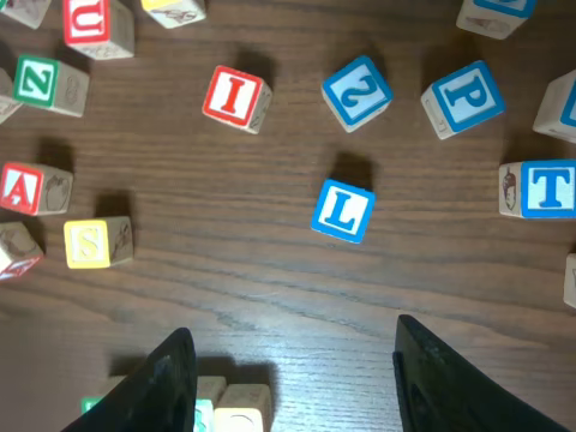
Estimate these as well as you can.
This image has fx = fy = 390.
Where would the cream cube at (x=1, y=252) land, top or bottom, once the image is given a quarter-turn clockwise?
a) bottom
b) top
b)

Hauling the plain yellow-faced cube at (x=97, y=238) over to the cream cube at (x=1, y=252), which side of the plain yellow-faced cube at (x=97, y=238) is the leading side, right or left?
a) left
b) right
a)

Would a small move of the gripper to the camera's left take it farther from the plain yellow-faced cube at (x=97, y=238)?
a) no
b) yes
a)

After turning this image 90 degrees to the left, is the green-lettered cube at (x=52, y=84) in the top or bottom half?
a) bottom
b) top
a)

